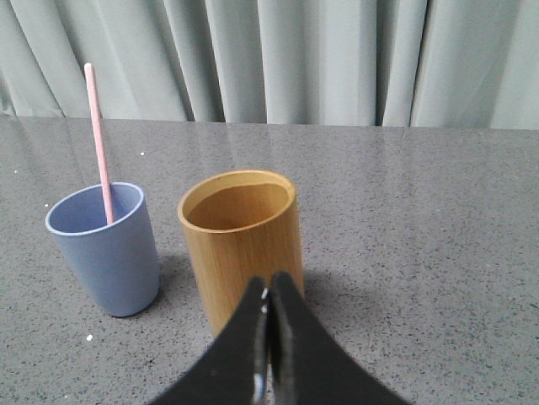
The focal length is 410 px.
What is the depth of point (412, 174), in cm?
53.6
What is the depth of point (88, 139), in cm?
76.1
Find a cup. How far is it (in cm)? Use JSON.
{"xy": [111, 257], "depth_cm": 33.0}
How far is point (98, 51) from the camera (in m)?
0.79
